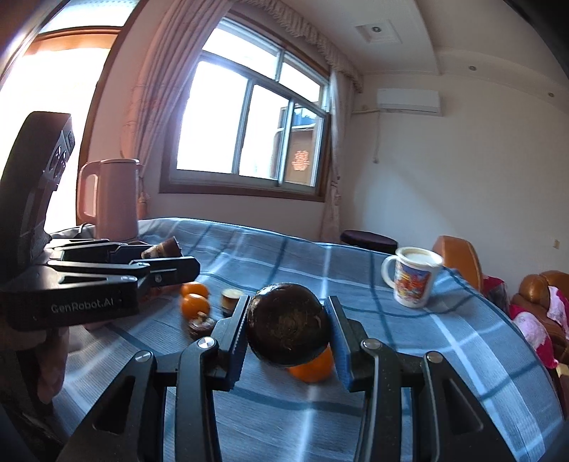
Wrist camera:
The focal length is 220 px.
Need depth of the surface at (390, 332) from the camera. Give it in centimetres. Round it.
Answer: 28 centimetres.
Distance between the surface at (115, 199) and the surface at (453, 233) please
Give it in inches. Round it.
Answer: 102 inches.
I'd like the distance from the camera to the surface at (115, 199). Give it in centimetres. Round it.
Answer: 42 centimetres.
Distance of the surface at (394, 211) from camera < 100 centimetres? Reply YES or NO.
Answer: NO.
